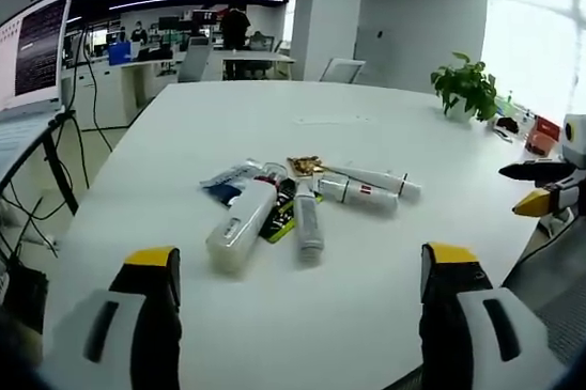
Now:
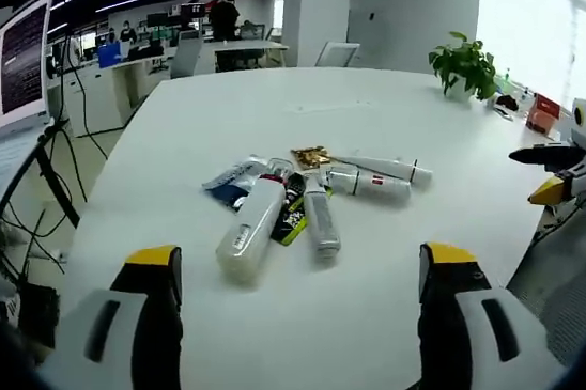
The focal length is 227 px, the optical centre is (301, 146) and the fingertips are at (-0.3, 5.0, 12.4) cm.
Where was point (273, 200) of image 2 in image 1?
[264, 200]
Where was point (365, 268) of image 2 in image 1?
[347, 270]
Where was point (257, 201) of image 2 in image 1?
[248, 200]
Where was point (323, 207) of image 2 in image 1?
[310, 210]
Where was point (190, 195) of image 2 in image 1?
[188, 192]
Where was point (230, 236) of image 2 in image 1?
[220, 228]
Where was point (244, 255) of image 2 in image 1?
[232, 248]
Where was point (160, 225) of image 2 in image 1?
[158, 217]
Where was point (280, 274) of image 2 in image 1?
[266, 268]
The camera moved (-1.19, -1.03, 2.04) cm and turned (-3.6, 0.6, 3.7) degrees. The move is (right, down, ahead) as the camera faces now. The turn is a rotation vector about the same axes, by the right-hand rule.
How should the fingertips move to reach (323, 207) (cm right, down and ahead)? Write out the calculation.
In image 1: (310, 210)
Lens distortion: small
Without the rotation = (310, 210) rotated by (3.6, -0.6, -3.7) degrees = (311, 194)
Parallax in y = 194 − 207 = -13 px
Pixels from centre = 194 − 146 = 48 px
Depth = (focal length × move down − pixels from centre × move ahead) ÷ parallax = (227 × (-1.03) − 48 × 2.04) ÷ (-13) = (-233.81 − 97.92) ÷ (-13) = -331.73 ÷ (-13) = 25.5 cm
Right of the camera ≈ 2.5 cm
Down from the camera ≈ 7.1 cm
From the fingertips = (right, down, depth) − fingertips = (2.5, 7.1, 25.5) − (-0.3, 5.0, 12.4) = (2.8, 2.1, 13.1) cm
Between the fingers? no
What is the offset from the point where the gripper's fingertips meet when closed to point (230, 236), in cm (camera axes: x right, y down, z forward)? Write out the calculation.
In image 1: (220, 228)
Lens distortion: small
Without the rotation = (220, 228) rotated by (3.6, -0.6, -3.7) degrees = (224, 217)
Parallax in y = 217 − 236 = -19 px
Pixels from centre = 217 − 146 = 71 px
Depth = (focal length × move down − pixels from centre × move ahead) ÷ parallax = (227 × (-1.03) − 71 × 2.04) ÷ (-19) = (-233.81 − 144.84) ÷ (-19) = -378.65 ÷ (-19) = 19.9 cm
Right of the camera ≈ -6.9 cm
Down from the camera ≈ 8.7 cm
From the fingertips = (right, down, depth) − fingertips = (-6.9, 8.7, 19.9) − (-0.3, 5.0, 12.4) = (-6.6, 3.7, 7.5) cm
Between the fingers? no
